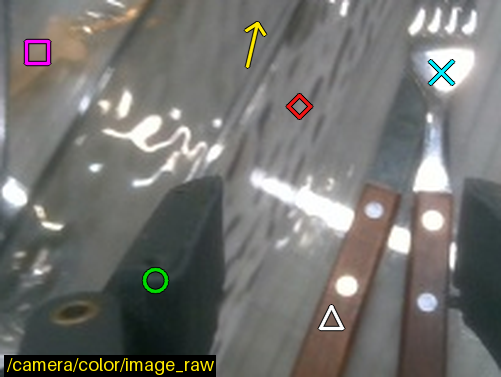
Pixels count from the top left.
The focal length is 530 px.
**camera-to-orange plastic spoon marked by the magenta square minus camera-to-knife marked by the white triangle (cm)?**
The orange plastic spoon marked by the magenta square sits 6.8 centimeters further back.

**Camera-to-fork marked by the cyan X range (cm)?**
I'd say 20.0 centimeters.

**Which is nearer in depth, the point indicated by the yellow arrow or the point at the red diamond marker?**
That would be the point at the red diamond marker.

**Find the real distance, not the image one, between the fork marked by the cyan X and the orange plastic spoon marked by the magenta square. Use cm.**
Roughly 16.9 centimeters in a straight line.

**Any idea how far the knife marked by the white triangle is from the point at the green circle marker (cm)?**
~11.0 centimeters

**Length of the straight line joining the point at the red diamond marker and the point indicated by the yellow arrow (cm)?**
Estimated: 5.8 centimeters.

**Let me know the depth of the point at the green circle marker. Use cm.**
The point at the green circle marker sits about 6.9 centimeters away.

